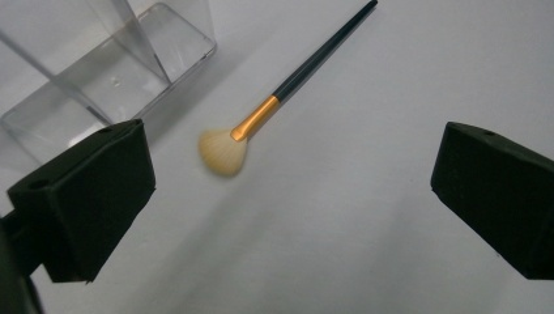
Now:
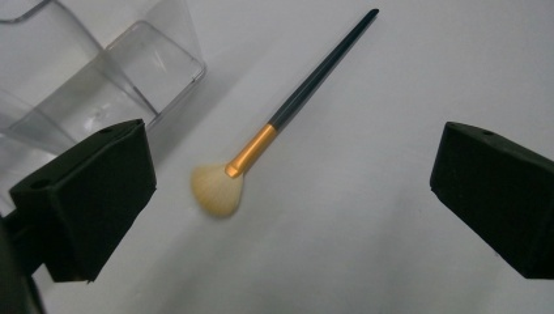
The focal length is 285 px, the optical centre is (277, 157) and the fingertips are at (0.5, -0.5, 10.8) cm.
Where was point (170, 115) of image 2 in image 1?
[182, 86]
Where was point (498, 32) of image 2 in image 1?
[492, 27]
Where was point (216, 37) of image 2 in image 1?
[227, 19]
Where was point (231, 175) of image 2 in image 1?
[236, 139]
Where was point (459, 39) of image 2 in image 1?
[454, 32]
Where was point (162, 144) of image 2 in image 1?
[174, 111]
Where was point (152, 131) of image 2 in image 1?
[164, 100]
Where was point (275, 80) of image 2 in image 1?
[279, 59]
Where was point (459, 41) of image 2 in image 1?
[454, 33]
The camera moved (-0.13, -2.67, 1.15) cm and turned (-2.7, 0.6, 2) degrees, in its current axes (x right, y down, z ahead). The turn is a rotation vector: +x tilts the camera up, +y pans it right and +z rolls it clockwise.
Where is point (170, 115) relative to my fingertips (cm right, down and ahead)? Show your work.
Match in image 1: (182, 86)
Lens distortion: small
Without the rotation = (182, 86) rotated by (2.7, -0.6, -2) degrees = (175, 75)
Shift in y = 75 − 115 = -40 px
Pixels from centre = 75 − 157 = -82 px
Depth = (focal length × move down − pixels from centre × move ahead) ÷ shift = (285 × (-2.67) − (-82) × 1.15) ÷ (-40) = (-760.95 − (-94.3)) ÷ (-40) = -666.65 ÷ (-40) = 16.7 cm
Right of the camera = (x − centre x) × depth ÷ focal length = (170 − 277) × 16.7 ÷ 285 = -6.3 cm
Down from the camera = (y − centre y) × depth ÷ focal length = (115 − 157) × 16.7 ÷ 285 = -2.5 cm
From the fingertips = (right, down, depth) − fingertips = (-6.3, -2.5, 16.7) − (0.5, -0.5, 10.8) = (-6.8, -2.0, 5.9) cm
Between the fingers? no
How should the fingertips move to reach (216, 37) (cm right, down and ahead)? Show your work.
Match in image 1: (227, 19)
Lens distortion: small
Without the rotation = (227, 19) rotated by (2.7, -0.6, -2) degrees = (218, 4)
Shift in y = 4 − 37 = -33 px
Pixels from centre = 4 − 157 = -153 px
Depth = (focal length × move down − pixels from centre × move ahead) ÷ shift = (285 × (-2.67) − (-153) × 1.15) ÷ (-33) = (-760.95 − (-175.95)) ÷ (-33) = -585 ÷ (-33) = 17.7 cm
Right of the camera = (x − centre x) × depth ÷ focal length = (216 − 277) × 17.7 ÷ 285 = -3.8 cm
Down from the camera = (y − centre y) × depth ÷ focal length = (37 − 157) × 17.7 ÷ 285 = -7.5 cm
From the fingertips = (right, down, depth) − fingertips = (-3.8, -7.5, 17.7) − (0.5, -0.5, 10.8) = (-4.3, -7.0, 6.9) cm
Between the fingers? no
